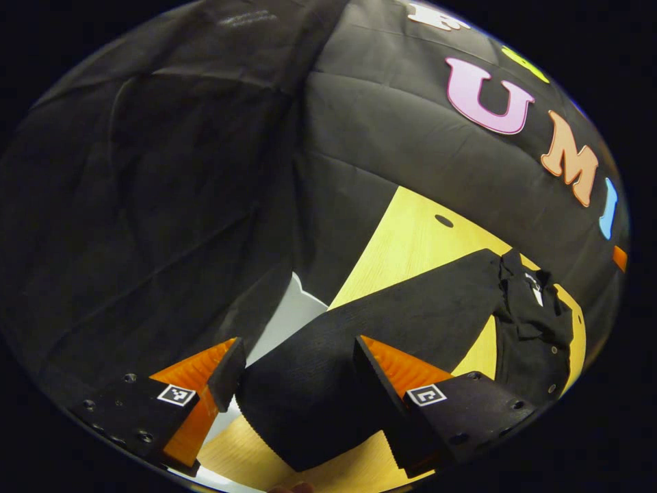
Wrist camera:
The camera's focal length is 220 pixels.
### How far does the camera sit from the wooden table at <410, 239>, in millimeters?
316 mm.

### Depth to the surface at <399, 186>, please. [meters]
0.640 m.

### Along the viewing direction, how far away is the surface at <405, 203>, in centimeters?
49.2 cm.

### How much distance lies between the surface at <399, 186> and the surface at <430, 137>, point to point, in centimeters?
21.3 cm.

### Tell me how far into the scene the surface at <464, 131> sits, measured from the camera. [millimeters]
469 mm.

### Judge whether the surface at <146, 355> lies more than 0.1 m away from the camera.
Yep.

